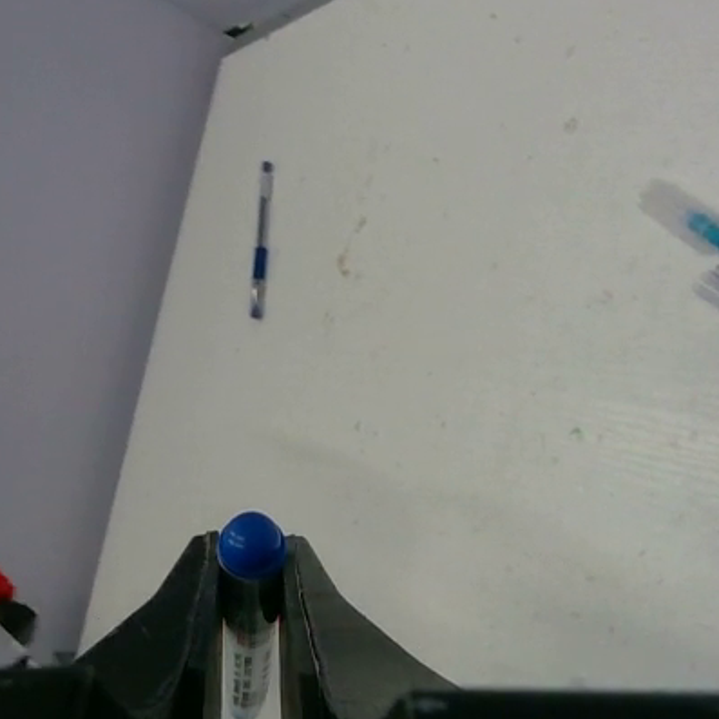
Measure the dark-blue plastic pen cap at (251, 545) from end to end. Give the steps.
Real size: about 1.1 cm
Edge pixels: (251, 511), (251, 578)
Size in pixels = 578 - 511 = 67 px
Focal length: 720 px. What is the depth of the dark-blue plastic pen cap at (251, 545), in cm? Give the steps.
Depth = focal length * real size / size in pixels = 720 * 1.1 / 67 = 11.8 cm
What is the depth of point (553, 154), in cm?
38.4
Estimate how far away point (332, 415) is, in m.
0.499
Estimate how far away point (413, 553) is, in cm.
41.5
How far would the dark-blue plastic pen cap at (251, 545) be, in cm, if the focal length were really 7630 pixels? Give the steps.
Depth = focal length * real size / size in pixels = 7630 * 1.1 / 67 = 125.3 cm
